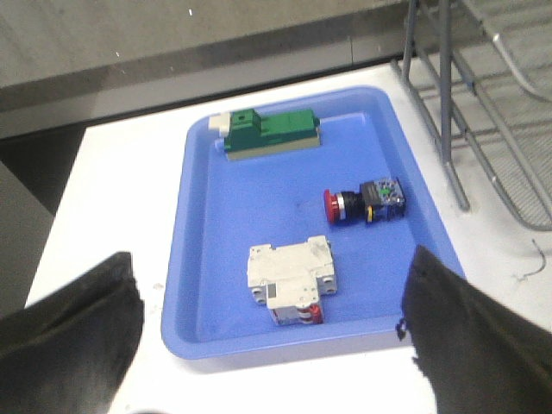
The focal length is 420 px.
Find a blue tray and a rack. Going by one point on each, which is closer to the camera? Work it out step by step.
Blue tray: pixel (236, 204), depth ~ 48.4 cm
Rack: pixel (497, 38), depth ~ 29.7 cm
Comparison: 29.7 < 48.4
Closer: rack
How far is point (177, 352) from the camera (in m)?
0.352
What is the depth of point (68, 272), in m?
0.471
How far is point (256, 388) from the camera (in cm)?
34.8
